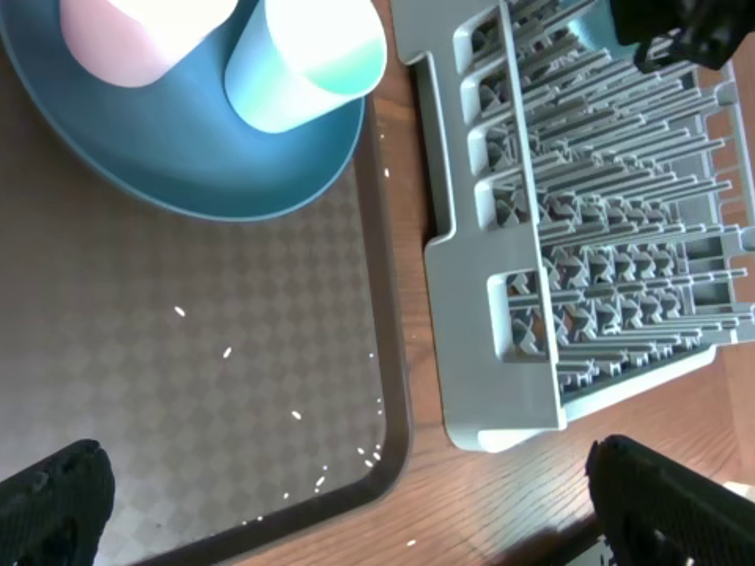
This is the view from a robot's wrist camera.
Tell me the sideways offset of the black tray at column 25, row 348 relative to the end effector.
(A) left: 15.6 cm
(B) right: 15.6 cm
(A)
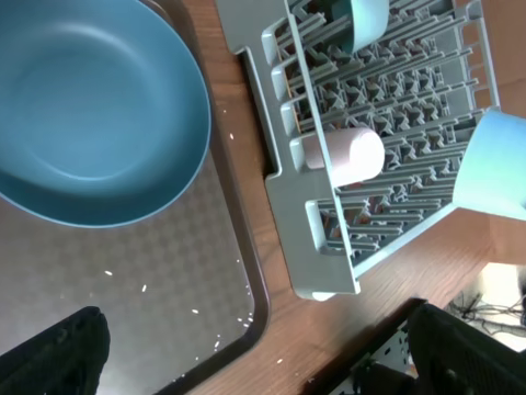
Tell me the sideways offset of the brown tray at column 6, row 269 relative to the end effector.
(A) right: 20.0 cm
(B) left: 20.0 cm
(B)
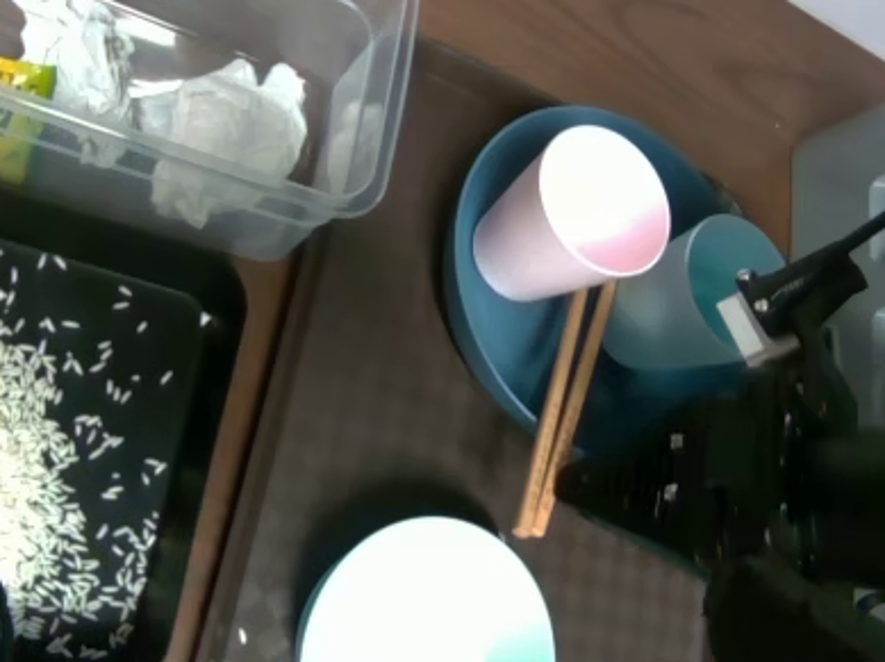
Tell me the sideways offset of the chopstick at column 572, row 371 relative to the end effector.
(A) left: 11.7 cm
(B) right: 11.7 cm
(B)
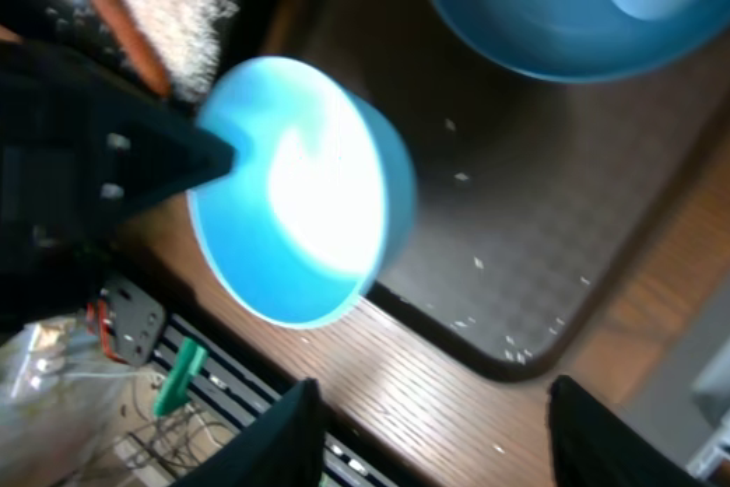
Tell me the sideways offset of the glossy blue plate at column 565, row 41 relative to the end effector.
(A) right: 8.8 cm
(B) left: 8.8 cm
(A)
